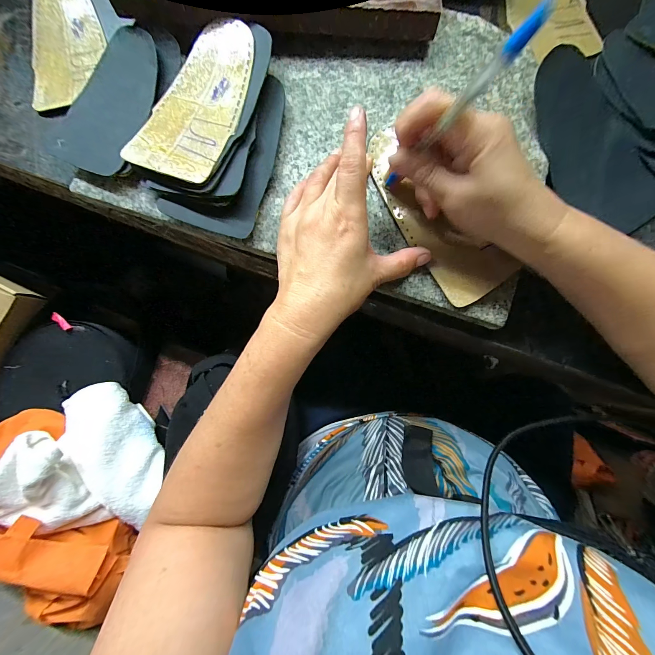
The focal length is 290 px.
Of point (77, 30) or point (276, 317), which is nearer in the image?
point (276, 317)

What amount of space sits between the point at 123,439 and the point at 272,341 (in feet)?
1.176

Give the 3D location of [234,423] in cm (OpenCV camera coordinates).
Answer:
(-7.0, 7.3, 21.7)

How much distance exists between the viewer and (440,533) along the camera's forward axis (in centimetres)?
21.3

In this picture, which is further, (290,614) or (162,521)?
(162,521)

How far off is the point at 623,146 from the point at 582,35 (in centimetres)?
12.0

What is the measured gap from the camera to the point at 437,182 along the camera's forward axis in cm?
19.4

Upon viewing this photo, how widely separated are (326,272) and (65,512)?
457 millimetres

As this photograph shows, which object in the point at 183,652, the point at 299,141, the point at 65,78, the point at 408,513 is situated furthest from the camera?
the point at 65,78

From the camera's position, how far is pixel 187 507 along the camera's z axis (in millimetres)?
218

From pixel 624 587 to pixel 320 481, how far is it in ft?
0.783

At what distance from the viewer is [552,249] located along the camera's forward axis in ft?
0.620

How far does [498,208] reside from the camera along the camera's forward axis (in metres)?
0.185

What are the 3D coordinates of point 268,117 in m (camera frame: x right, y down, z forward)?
(-0.051, -0.183, 0.250)

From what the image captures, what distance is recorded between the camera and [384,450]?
321 millimetres

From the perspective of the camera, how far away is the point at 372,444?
1.090 feet

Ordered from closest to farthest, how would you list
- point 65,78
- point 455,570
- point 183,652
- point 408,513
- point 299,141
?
1. point 183,652
2. point 455,570
3. point 408,513
4. point 299,141
5. point 65,78

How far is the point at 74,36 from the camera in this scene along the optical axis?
0.298 m

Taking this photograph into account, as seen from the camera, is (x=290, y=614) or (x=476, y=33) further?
(x=476, y=33)

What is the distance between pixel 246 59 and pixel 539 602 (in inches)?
17.31

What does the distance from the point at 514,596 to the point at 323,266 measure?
0.231 metres

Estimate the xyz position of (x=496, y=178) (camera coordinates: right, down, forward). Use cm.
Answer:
(10.5, -9.3, 17.8)

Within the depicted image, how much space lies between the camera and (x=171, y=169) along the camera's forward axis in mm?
234
